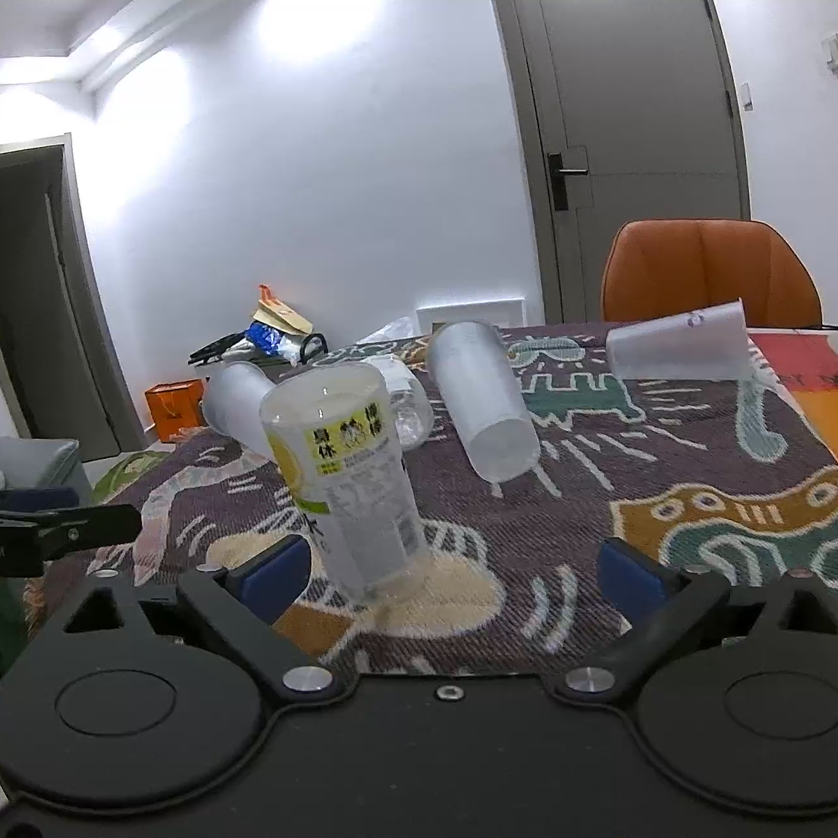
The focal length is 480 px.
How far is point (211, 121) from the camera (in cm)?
175.3
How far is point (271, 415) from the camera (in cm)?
20.6
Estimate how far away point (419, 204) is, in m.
1.776
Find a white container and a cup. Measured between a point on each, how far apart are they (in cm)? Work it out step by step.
White container: pixel (327, 420), depth ≈ 19.5 cm
Cup: pixel (467, 361), depth ≈ 41.3 cm
Difference in the image plane ≈ 8.5 cm
Depth difference = 41.3 − 19.5 = 21.8 cm
Distance = √(difference in the image plane² + depth difference²) = √(8.5² + 21.8²) = 23.4 cm
